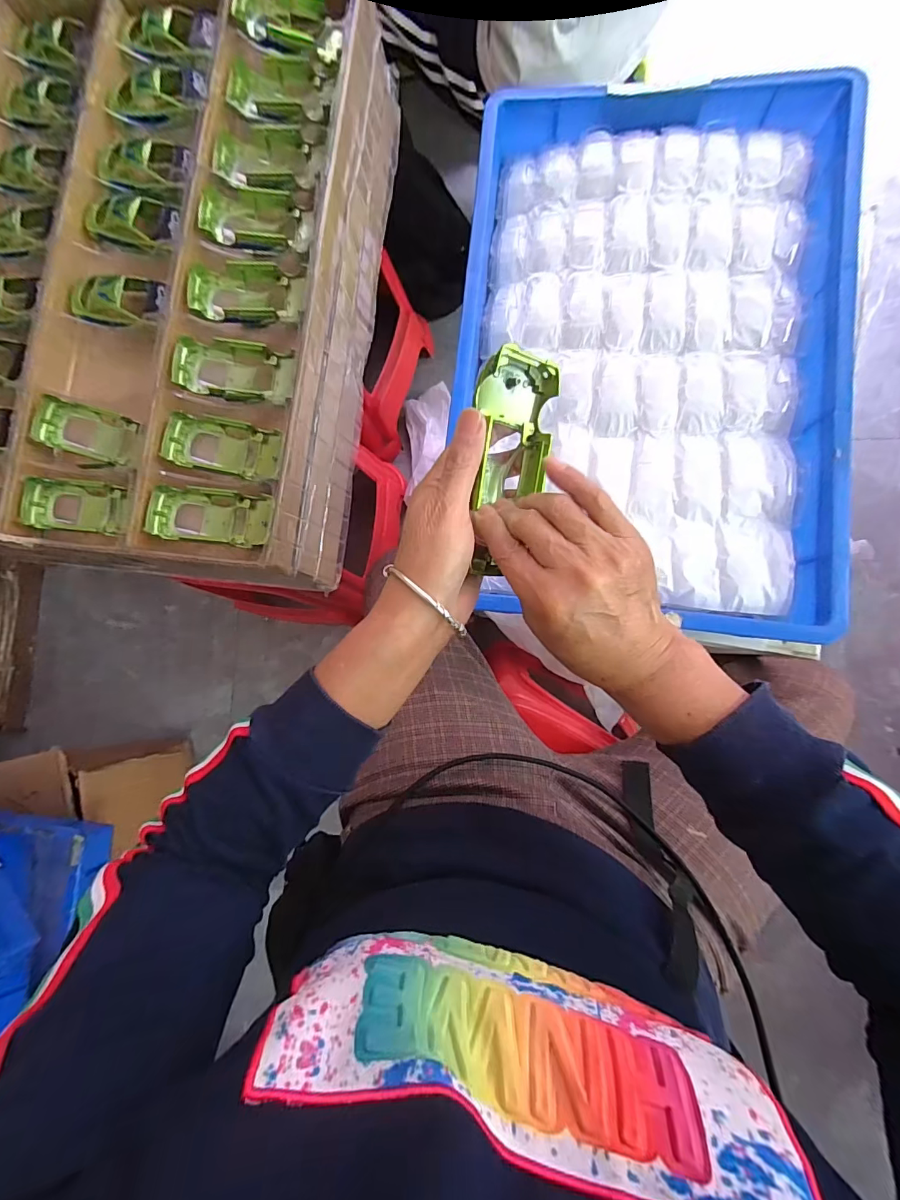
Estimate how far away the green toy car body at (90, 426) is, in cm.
49.4
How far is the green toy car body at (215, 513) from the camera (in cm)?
46.4
